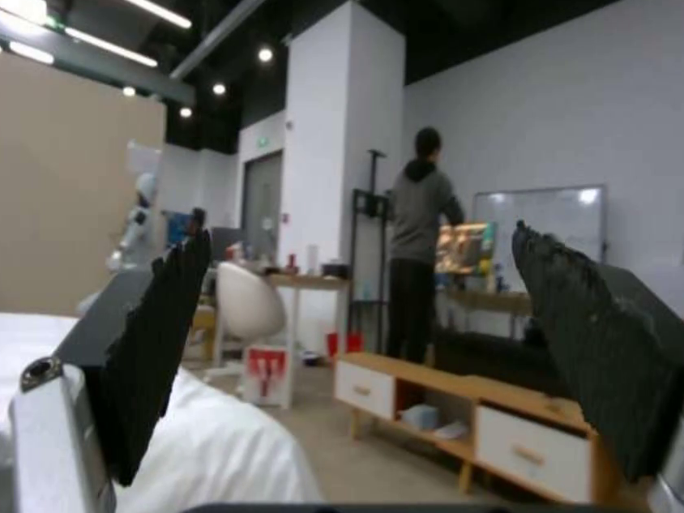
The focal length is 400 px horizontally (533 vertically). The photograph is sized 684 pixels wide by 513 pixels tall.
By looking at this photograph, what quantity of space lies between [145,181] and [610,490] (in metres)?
3.21

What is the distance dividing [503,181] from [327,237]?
7.431 ft

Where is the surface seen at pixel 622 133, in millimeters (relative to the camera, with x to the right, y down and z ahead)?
(2852, -944, 4032)

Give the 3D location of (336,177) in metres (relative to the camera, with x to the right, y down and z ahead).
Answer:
(-0.052, -0.669, 4.426)

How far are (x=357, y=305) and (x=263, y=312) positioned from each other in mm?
1518

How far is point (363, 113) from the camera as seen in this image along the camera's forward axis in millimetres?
4576

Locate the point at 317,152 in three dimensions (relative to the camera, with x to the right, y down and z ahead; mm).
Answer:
(-288, -936, 4694)

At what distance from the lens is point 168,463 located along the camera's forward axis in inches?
19.24

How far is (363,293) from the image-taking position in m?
4.33

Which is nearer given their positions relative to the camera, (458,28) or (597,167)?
(597,167)

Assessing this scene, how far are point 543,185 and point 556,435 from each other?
3.57 metres

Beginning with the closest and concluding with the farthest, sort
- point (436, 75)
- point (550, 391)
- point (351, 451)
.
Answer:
point (550, 391) < point (351, 451) < point (436, 75)

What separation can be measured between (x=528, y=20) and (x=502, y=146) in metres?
1.16

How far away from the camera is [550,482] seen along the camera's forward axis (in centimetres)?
153.9

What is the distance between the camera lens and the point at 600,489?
57.84 inches

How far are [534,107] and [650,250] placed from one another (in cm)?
169.0

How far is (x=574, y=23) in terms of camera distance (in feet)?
14.48

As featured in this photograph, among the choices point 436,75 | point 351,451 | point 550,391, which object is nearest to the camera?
point 550,391

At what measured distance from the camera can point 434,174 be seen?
2836 millimetres

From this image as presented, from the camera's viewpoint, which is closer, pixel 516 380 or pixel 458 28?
pixel 516 380

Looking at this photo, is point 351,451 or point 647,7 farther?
point 647,7

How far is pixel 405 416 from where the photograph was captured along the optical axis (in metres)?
2.08

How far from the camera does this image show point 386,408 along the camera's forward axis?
2.15 m
